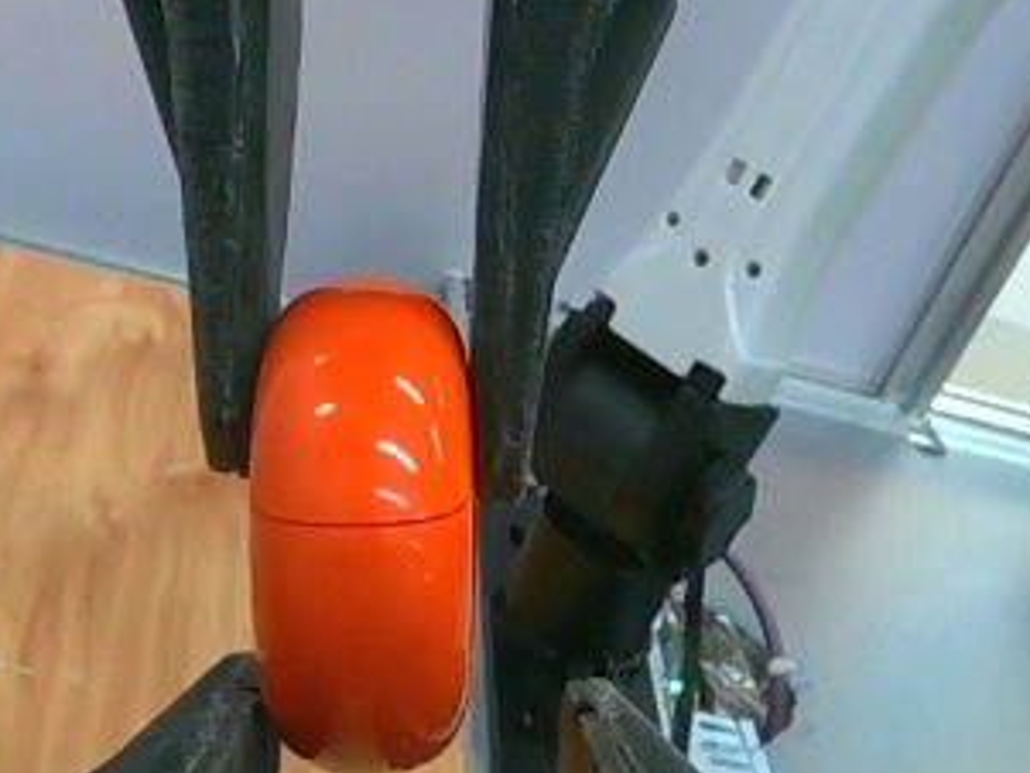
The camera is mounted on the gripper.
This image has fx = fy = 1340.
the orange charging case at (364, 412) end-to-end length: 4 cm.
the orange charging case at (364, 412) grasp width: 2 cm.
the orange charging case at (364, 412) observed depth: 11 cm.
